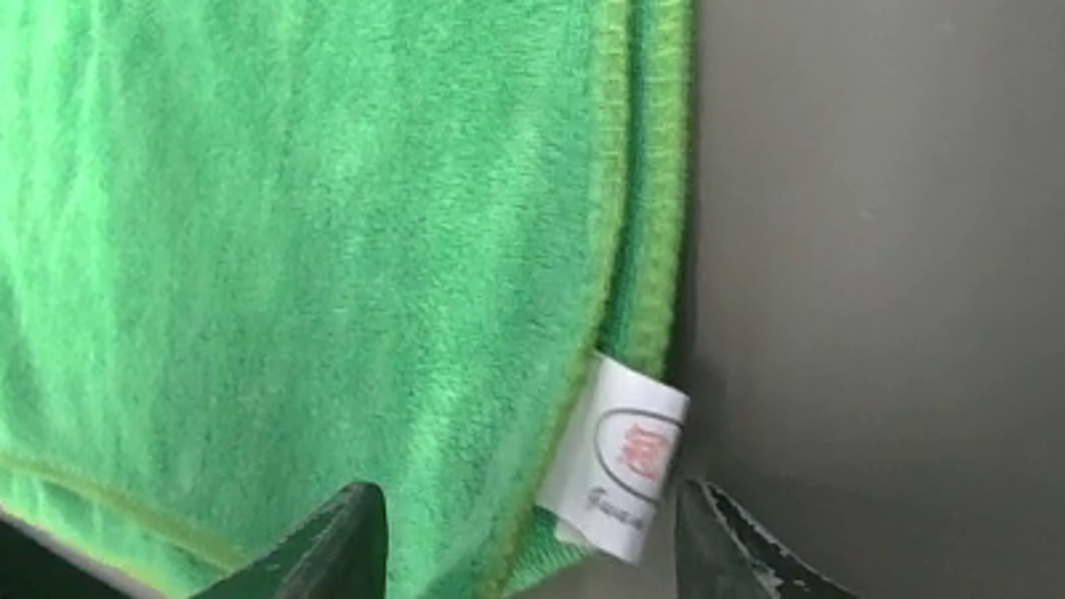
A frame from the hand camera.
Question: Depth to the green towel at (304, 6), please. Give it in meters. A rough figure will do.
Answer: 0.20

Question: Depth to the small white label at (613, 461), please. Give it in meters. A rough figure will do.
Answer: 0.15

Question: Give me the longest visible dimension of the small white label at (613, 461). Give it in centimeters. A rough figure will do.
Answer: 3

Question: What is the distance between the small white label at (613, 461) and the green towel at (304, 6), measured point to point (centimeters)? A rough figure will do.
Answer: 11

